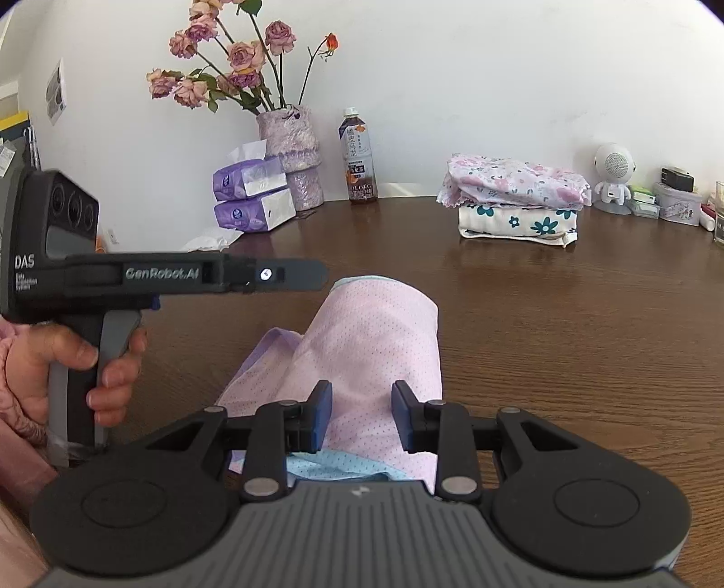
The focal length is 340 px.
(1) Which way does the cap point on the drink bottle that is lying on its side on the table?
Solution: The bottle isn't lying on its side; it is standing upright with its cap pointing up.
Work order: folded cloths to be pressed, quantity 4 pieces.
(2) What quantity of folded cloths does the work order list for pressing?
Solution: 4 pieces
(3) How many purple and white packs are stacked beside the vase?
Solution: There are two purple and white packs beside the vase.
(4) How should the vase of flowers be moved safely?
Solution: Grip the vase firmly by its body and keep it level so that it doesn't tip and the flowers aren't crushed.
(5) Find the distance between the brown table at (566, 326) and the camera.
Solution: 0.251 m
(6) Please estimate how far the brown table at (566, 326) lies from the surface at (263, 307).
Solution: 0.308 m
